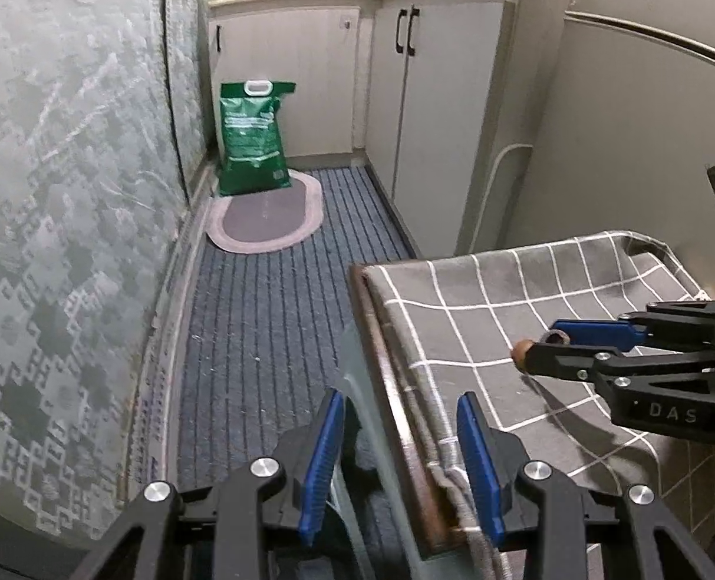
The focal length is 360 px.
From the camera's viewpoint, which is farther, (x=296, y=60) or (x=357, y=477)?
(x=296, y=60)

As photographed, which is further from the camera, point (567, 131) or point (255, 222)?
point (255, 222)

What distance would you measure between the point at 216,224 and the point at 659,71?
1162 millimetres

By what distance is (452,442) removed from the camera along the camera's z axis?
144mm

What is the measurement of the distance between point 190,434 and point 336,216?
792 millimetres

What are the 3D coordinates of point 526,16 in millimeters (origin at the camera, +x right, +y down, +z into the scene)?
(232, -413, 377)

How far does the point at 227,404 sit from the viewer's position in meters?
0.65

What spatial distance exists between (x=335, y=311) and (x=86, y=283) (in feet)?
1.81

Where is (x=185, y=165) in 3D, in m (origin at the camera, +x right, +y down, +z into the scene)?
(-0.562, -0.405, 1.032)

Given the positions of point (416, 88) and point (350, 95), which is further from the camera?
point (350, 95)

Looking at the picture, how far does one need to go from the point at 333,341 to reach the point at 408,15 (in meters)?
0.83

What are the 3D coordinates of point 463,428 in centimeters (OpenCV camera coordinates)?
(3.0, 4.0, 9.6)

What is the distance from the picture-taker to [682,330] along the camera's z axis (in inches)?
5.16

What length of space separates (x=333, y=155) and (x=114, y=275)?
1087mm

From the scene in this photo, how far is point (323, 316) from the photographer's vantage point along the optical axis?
82.9 cm

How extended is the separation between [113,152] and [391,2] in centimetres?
92.0

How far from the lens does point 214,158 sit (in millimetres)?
1285

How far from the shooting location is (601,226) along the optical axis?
14.70 inches

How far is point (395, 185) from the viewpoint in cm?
105.8

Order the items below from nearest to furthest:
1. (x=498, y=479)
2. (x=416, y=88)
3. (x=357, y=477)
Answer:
(x=498, y=479), (x=357, y=477), (x=416, y=88)

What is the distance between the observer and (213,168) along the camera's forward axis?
1.23 meters

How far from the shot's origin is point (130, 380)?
0.50 metres

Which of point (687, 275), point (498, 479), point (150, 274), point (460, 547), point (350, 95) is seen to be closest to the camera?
point (498, 479)
